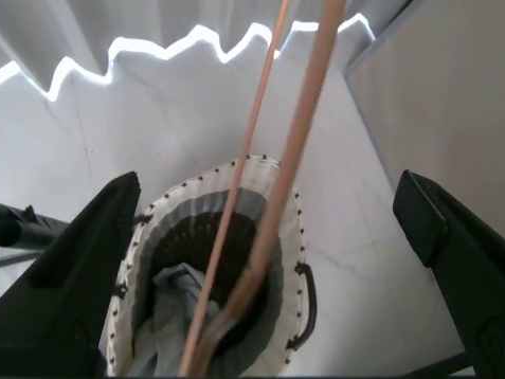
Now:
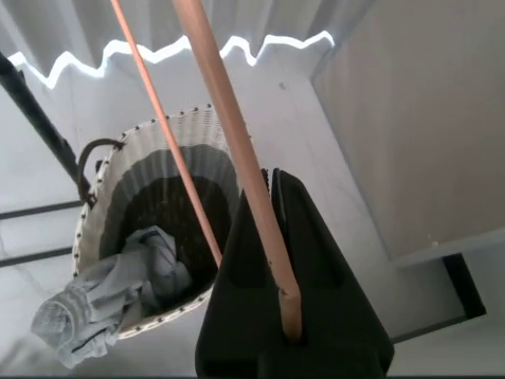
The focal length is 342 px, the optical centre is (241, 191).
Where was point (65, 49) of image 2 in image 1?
[64, 54]
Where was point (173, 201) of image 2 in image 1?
[199, 230]
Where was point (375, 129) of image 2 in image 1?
[422, 141]
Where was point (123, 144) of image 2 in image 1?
[151, 216]
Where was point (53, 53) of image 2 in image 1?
[51, 61]
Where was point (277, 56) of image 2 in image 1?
[305, 46]
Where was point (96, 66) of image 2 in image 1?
[102, 72]
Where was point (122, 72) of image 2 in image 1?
[130, 76]
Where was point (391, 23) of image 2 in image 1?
[453, 21]
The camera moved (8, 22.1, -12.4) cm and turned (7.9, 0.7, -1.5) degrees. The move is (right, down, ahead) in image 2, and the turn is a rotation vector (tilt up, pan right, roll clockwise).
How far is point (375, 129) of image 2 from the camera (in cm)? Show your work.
Match in image 1: (422, 141)
Lens distortion: small
Without the rotation = (422, 141) rotated by (-7.9, -0.7, 1.5) degrees = (416, 193)
Disparity in y = 193 - 129 = 64 px
Pixels from centre = 193 - 191 = 2 px
Depth = (focal length · move down - pixels from centre · move ahead) / disparity = (342 · 22.1 - 2 · (-12.4)) / 64 = (7558.2 - (-24.8)) / 64 = 7583 / 64 = 118.5 cm
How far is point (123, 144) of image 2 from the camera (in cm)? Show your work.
Match in image 1: (151, 216)
Lens distortion: small
Without the rotation = (151, 216) rotated by (-7.9, -0.7, 1.5) degrees = (143, 262)
Disparity in y = 262 - 144 = 118 px
Pixels from centre = 262 - 191 = 71 px
Depth = (focal length · move down - pixels from centre · move ahead) / disparity = (342 · 22.1 - 71 · (-12.4)) / 118 = (7558.2 - (-880.4)) / 118 = 8438.6 / 118 = 71.5 cm
